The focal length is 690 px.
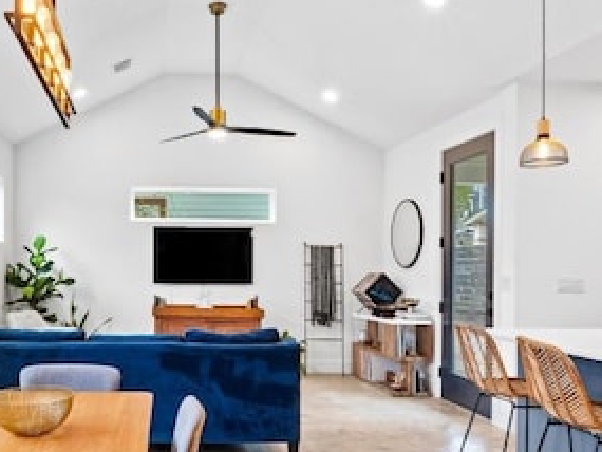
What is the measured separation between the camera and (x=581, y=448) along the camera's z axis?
3634 mm

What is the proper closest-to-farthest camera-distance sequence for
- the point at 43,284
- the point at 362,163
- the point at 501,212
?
the point at 501,212, the point at 43,284, the point at 362,163

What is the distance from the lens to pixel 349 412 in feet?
19.2

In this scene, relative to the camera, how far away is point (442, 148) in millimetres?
7009

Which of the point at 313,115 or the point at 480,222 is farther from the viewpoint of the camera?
the point at 313,115

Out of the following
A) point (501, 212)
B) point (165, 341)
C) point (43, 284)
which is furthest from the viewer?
point (43, 284)

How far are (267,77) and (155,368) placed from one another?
14.8 feet

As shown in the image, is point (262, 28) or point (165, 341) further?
point (262, 28)

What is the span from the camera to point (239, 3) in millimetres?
6026

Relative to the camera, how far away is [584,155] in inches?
223

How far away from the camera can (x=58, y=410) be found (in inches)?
75.3

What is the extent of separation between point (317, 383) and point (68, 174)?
3.64 metres

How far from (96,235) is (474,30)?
4566mm

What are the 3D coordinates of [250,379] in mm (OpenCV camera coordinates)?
(-320, 942, 4198)

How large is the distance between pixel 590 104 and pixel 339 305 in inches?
139

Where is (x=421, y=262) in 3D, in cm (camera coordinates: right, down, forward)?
(117, 40, 739)

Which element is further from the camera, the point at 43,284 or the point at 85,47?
the point at 43,284

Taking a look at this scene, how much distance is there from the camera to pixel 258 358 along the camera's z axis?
420 cm

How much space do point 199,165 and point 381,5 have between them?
3.47 meters

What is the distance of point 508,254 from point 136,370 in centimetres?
301

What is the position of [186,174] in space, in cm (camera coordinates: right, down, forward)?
(-135, -59, 805)

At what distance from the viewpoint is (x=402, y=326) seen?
684 centimetres

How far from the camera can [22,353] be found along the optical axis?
3.91 meters
